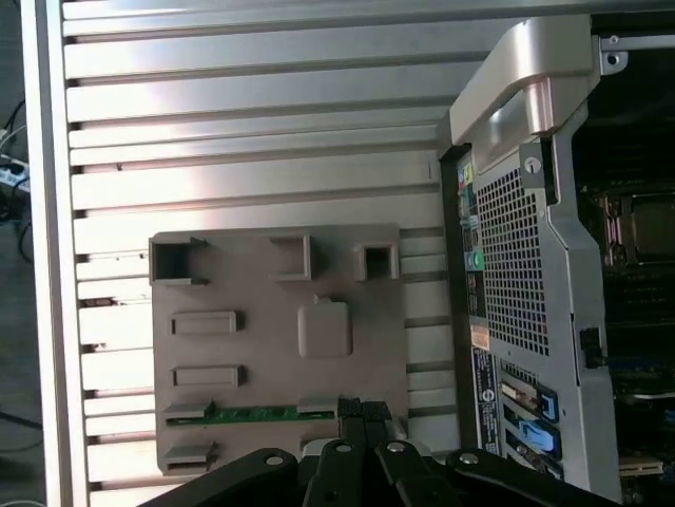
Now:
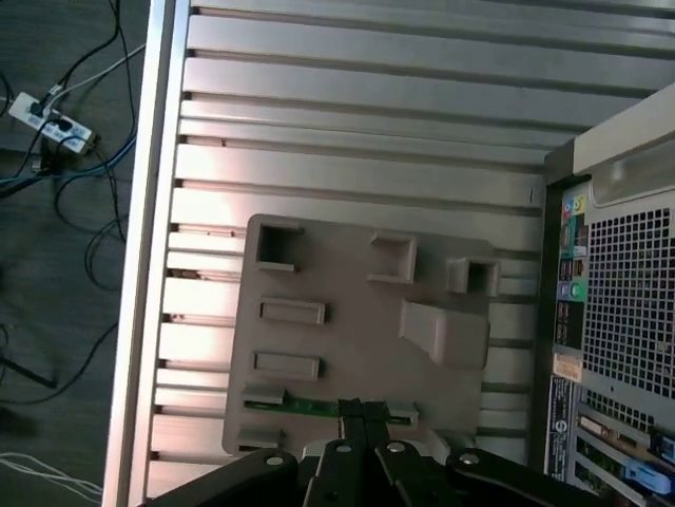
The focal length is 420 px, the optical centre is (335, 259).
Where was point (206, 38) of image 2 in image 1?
[84, 66]
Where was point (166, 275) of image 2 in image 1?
[79, 306]
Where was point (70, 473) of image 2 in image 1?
out of view
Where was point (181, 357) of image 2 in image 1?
[107, 385]
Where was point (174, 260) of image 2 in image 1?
[85, 290]
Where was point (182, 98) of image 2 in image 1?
[70, 129]
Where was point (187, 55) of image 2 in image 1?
[68, 85]
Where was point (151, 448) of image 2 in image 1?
[89, 479]
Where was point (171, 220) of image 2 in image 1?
[76, 251]
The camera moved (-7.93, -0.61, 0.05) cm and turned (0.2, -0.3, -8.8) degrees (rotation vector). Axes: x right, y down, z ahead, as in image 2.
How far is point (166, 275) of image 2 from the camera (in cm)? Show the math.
Match in image 1: (79, 306)
Lens distortion: small
Corrected for the turn = (79, 306) rotated by (-0.2, 0.3, 8.8) degrees = (78, 268)
Shift in x = 78 - 166 = -88 px
Pixels from centre = 78 - 335 = -257 px
Depth = (focal length * move right - pixels from centre * move ahead) / shift = (420 * (-7.93) - (-257) * 0.05) / (-88) = (-3330.6 - (-12.85)) / (-88) = -3317.75 / (-88) = 37.7 cm
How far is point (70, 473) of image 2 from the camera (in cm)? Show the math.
Match in image 1: out of view, so can't triangulate
Estimated depth ≈ 117.1 cm
